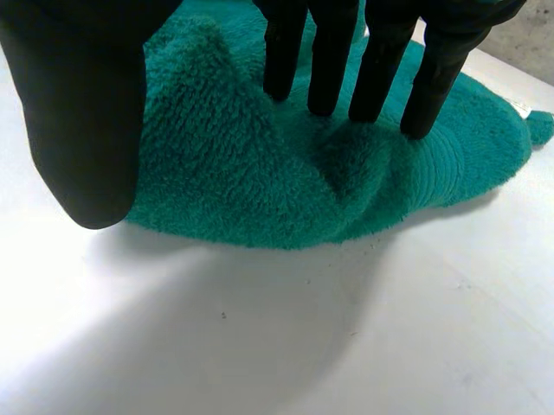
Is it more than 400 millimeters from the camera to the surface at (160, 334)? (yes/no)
no
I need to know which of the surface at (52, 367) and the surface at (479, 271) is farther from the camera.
the surface at (479, 271)
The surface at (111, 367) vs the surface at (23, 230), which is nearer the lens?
the surface at (111, 367)
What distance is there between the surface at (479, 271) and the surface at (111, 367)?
about 215 millimeters
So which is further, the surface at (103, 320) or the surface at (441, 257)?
the surface at (441, 257)
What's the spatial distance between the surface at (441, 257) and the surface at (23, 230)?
about 244 millimeters
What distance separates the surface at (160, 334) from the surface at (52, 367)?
about 46 millimeters
